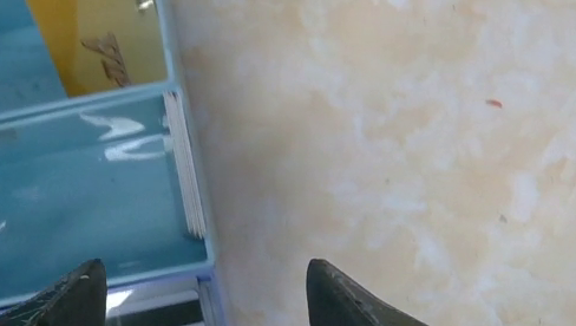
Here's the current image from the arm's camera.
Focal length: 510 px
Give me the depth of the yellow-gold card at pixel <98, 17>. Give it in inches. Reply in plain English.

As far as I can tell, the yellow-gold card at pixel <98, 17> is 8.8 inches from the camera.

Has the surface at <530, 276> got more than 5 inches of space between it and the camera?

yes

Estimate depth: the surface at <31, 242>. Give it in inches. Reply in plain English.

The surface at <31, 242> is at a depth of 10.2 inches.

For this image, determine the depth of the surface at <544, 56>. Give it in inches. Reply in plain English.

The depth of the surface at <544, 56> is 11.7 inches.

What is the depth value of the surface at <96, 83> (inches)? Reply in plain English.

The depth of the surface at <96, 83> is 9.5 inches.

